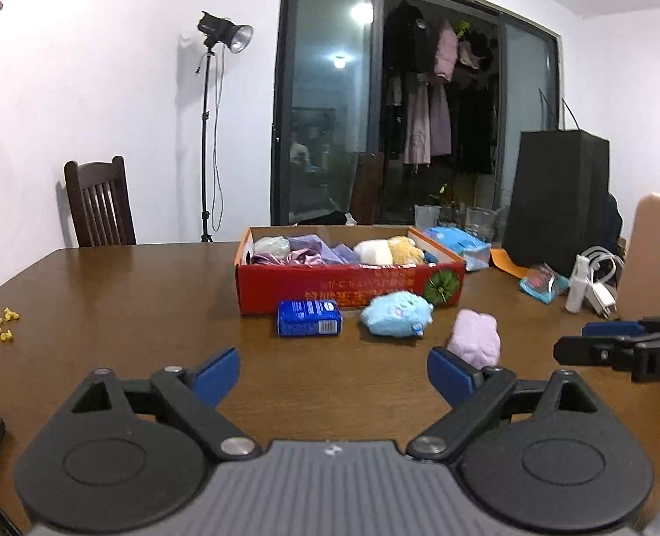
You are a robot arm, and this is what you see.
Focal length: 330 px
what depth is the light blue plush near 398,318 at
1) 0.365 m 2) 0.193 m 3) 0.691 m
1

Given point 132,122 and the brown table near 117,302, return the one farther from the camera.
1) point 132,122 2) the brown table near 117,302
1

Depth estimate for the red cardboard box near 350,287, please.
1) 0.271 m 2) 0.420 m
2

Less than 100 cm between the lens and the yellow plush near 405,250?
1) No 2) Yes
2

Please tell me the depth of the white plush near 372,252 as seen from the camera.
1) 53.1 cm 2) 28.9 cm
1

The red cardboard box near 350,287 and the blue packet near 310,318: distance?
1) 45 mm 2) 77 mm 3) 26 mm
2

